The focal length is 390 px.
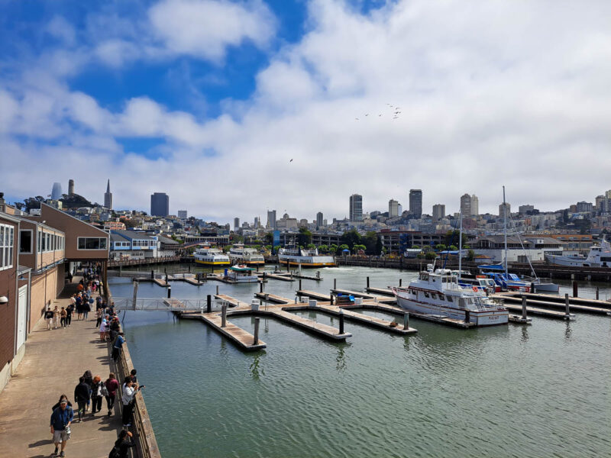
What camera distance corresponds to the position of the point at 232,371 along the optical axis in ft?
71.6

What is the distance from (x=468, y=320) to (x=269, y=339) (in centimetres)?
1663

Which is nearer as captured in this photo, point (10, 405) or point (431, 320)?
point (10, 405)

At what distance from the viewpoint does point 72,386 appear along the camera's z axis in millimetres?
15062

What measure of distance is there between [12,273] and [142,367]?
9.40 m

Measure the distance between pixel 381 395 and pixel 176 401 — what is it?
9.45 metres

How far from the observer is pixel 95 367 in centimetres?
1722

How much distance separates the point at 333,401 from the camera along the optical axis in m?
18.0

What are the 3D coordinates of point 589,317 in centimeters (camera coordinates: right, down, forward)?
(2673, 838, 3712)

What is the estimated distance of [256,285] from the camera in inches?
2584

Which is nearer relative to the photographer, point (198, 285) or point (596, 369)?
point (596, 369)

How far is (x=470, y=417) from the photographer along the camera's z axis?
16.5m

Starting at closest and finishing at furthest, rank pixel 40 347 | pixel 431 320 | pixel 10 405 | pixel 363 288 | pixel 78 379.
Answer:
1. pixel 10 405
2. pixel 78 379
3. pixel 40 347
4. pixel 431 320
5. pixel 363 288

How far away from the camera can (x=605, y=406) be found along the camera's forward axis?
17.5 metres

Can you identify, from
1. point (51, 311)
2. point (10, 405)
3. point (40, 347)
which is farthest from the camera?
point (51, 311)

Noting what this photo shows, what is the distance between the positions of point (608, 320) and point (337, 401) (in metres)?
31.5

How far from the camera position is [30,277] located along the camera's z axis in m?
19.8

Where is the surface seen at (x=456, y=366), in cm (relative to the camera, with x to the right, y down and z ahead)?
(894, 812, 2334)

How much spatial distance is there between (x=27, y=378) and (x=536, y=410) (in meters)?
21.2

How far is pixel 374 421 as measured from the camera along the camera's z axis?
52.6 feet

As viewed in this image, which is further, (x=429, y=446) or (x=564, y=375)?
(x=564, y=375)

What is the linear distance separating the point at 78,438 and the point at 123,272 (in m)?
65.0

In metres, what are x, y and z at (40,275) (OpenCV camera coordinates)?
(-16.59, 2.90, 24.70)
